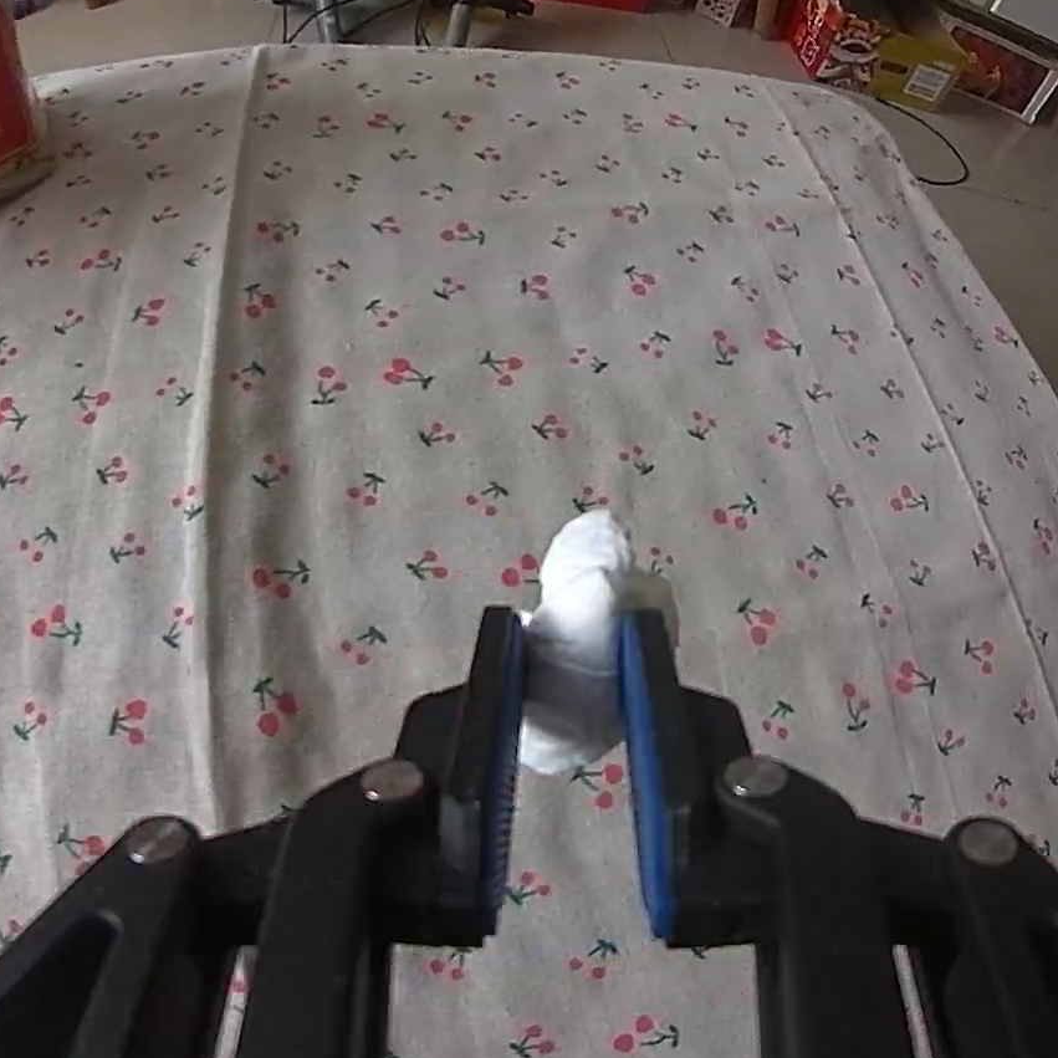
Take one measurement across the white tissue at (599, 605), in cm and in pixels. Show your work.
Real size ≈ 4.3 cm
Edge pixels: (595, 760), (603, 510)
Size in pixels = √((603 − 595)² + (760 − 510)²) = 250 px
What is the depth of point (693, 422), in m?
0.287
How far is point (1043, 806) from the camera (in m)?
0.225
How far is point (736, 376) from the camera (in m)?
0.303
